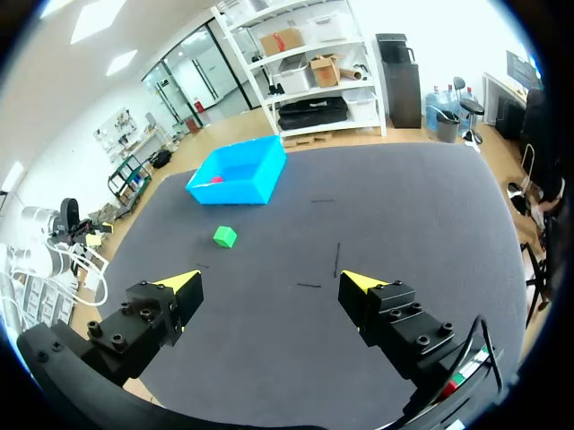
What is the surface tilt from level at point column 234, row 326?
0 degrees
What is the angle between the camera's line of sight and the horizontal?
47 degrees
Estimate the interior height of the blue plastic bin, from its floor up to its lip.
7.0 centimetres
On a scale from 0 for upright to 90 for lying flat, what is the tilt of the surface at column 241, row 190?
3 degrees
